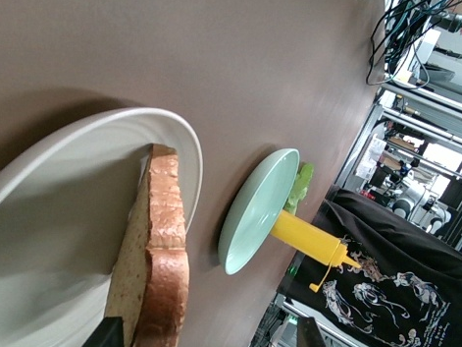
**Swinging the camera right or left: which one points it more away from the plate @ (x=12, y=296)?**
right

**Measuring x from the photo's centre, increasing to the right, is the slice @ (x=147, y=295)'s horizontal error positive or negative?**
negative

